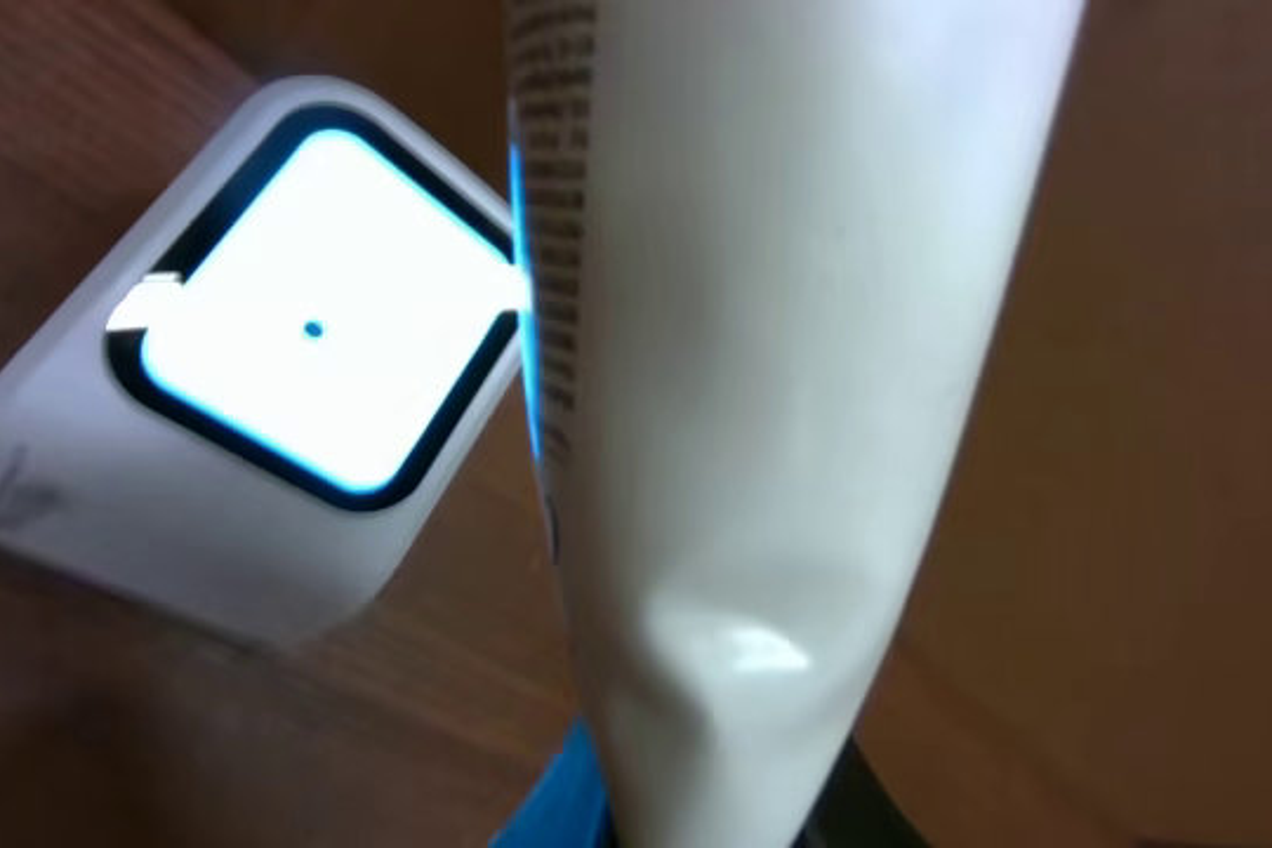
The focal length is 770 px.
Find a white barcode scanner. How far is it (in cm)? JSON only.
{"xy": [220, 434], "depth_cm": 17.1}
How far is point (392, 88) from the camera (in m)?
0.26
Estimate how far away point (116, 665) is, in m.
0.20
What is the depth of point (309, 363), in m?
0.18
